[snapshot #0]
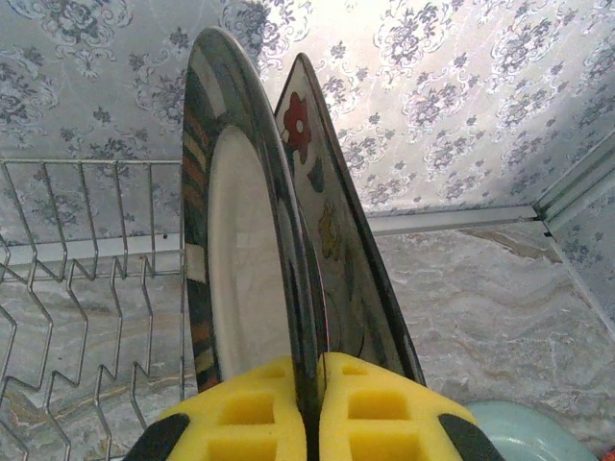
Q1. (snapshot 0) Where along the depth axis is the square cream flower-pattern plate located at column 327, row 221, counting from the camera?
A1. About 20.2 centimeters

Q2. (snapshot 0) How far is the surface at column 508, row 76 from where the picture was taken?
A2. About 35.4 centimeters

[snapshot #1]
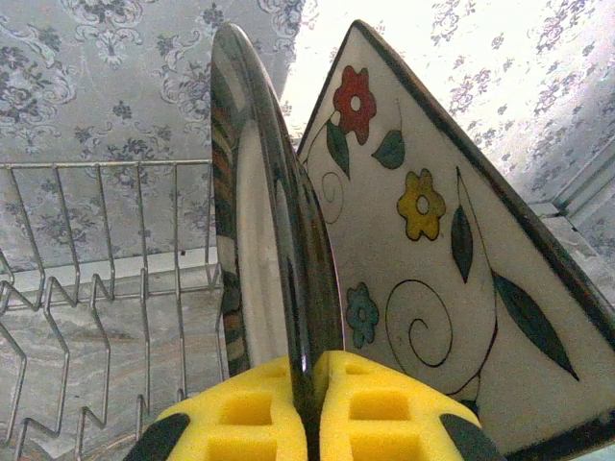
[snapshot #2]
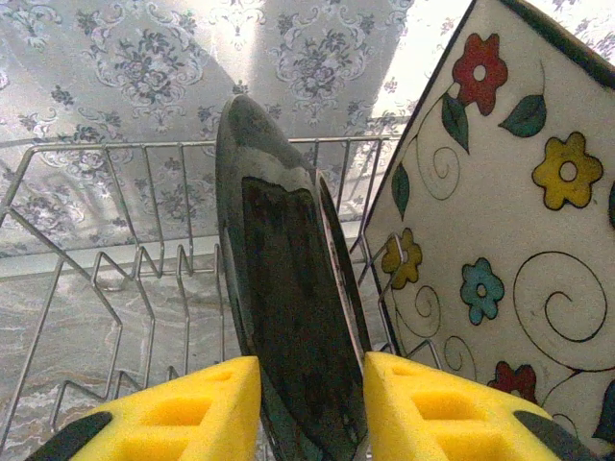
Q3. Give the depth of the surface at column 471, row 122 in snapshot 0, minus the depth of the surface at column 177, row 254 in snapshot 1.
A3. 7.4 centimeters

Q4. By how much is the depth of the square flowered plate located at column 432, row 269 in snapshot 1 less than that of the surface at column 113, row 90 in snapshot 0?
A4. 10.5 centimeters

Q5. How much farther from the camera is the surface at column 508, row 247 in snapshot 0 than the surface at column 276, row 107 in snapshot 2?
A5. 22.2 centimeters

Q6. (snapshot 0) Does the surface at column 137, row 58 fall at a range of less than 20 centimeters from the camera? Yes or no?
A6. No

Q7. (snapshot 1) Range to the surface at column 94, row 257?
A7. About 33.2 centimeters

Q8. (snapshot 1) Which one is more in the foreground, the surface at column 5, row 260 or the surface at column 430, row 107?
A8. The surface at column 430, row 107

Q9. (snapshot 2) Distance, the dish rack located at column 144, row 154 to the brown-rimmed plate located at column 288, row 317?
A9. About 21.2 centimeters

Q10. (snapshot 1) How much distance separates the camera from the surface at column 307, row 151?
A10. About 26.1 centimeters

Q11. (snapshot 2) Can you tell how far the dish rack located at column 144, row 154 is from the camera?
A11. About 27.4 centimeters

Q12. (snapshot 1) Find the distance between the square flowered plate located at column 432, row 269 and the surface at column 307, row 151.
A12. About 13.3 centimeters

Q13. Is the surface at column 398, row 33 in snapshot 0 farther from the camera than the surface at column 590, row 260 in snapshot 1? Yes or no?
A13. No

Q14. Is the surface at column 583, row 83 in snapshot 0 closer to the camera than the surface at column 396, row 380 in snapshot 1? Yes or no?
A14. No

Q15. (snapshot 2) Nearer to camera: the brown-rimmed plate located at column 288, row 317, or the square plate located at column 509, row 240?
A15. The brown-rimmed plate

